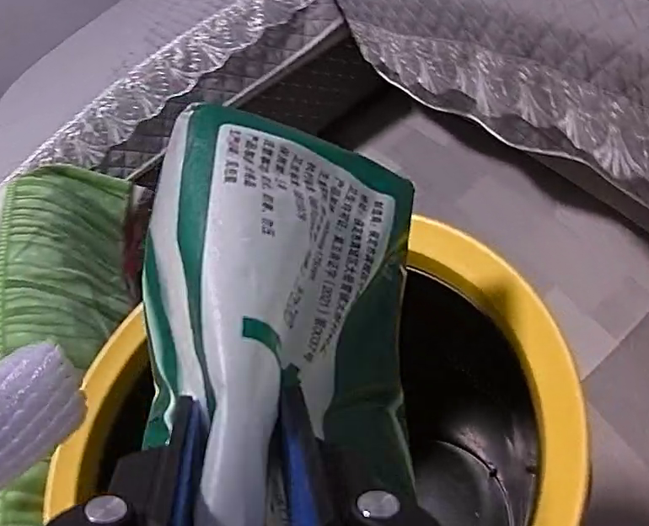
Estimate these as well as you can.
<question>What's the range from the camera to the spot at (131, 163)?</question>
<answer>I'd estimate 98.8 centimeters.</answer>
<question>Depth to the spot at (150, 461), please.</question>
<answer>Roughly 9.0 centimeters.</answer>
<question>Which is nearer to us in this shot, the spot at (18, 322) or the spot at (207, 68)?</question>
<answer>Looks like the spot at (18, 322).</answer>
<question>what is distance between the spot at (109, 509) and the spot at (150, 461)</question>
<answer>Around 1.9 centimeters, point to point.</answer>
